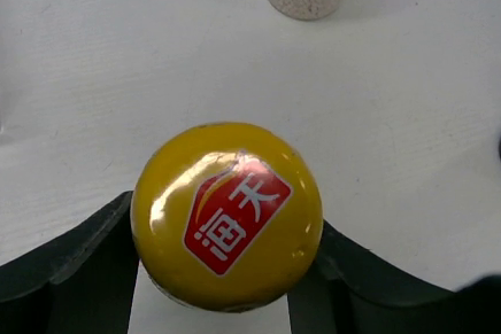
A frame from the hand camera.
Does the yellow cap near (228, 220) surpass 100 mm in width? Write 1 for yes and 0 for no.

0

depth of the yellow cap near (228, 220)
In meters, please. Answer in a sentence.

The estimated depth of the yellow cap near (228, 220) from the camera is 0.093 m.

